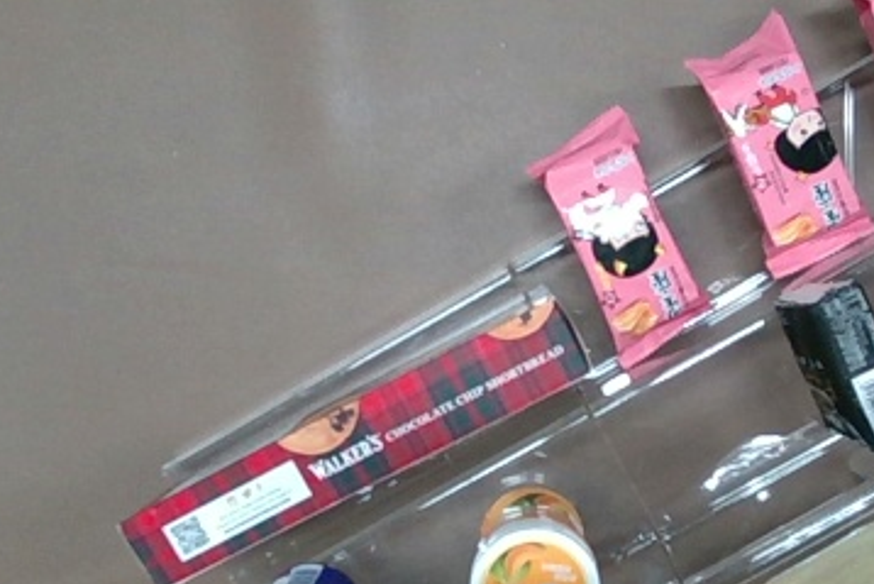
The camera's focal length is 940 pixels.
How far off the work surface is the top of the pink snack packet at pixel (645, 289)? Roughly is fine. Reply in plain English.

The top of the pink snack packet at pixel (645, 289) is 7 cm above the work surface.

